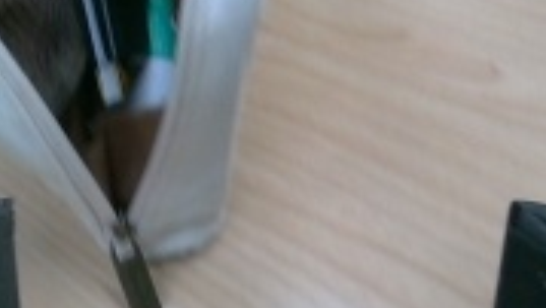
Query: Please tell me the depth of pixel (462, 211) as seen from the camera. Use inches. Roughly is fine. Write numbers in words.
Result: Nine inches
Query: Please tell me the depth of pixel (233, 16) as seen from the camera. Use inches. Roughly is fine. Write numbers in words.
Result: Six inches
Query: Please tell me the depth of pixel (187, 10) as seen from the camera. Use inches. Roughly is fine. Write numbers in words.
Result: Six inches
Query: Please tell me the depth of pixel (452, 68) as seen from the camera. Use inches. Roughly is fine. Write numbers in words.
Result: Eleven inches
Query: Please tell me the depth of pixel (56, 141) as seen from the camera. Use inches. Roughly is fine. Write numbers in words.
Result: Seven inches
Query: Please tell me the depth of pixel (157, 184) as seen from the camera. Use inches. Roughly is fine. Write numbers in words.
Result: Seven inches
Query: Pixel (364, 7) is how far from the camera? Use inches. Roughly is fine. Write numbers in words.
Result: Twelve inches
